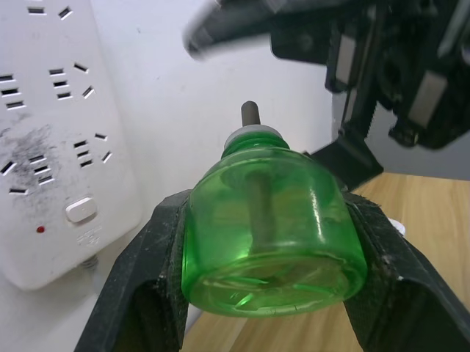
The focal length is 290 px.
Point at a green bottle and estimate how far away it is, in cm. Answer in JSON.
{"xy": [273, 249], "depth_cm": 5.8}
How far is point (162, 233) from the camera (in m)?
0.067
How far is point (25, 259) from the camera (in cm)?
16.6
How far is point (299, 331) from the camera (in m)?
0.304
